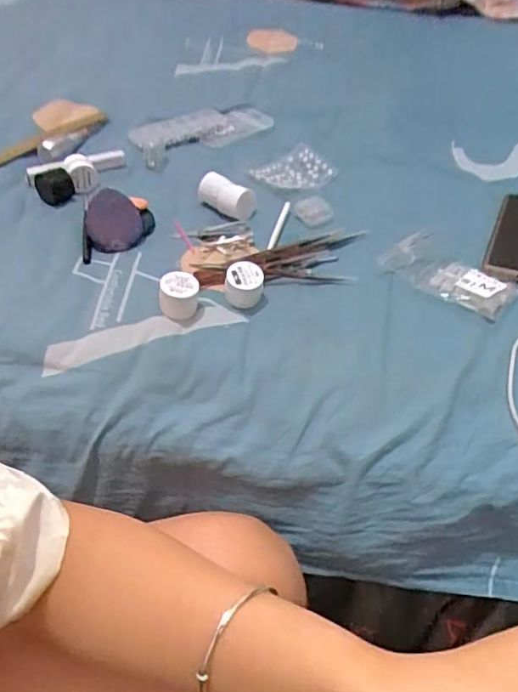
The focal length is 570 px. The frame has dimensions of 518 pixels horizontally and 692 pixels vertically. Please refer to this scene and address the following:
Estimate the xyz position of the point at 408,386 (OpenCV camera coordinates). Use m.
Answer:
(0.125, 0.034, 0.477)

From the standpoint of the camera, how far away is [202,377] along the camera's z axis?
18.93 inches

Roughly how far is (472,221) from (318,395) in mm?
282

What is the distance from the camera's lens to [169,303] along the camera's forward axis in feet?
1.671

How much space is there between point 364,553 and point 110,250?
0.365 m

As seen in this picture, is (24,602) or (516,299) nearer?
(24,602)

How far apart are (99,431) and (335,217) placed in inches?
13.08

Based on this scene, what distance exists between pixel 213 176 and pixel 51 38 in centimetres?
58.6

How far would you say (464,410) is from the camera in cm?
46.1

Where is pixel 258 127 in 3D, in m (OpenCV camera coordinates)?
(-0.001, -0.284, 0.752)

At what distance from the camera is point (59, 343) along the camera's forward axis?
49.6cm

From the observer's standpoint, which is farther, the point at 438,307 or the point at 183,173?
the point at 183,173

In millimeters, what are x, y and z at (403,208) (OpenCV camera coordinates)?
(164, -155, 651)

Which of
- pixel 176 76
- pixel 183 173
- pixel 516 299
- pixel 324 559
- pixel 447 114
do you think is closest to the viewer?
pixel 324 559

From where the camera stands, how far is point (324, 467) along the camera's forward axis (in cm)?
45.0

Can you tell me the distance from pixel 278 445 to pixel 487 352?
19.6 centimetres

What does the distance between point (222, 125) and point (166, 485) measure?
481mm

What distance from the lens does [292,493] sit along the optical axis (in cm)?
46.0

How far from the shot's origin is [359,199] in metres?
0.657

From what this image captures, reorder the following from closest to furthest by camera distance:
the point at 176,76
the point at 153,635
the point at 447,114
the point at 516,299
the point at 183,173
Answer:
the point at 153,635, the point at 516,299, the point at 183,173, the point at 447,114, the point at 176,76

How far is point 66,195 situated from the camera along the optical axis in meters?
0.620

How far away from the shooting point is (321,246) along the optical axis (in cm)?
58.0

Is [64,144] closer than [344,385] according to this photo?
No
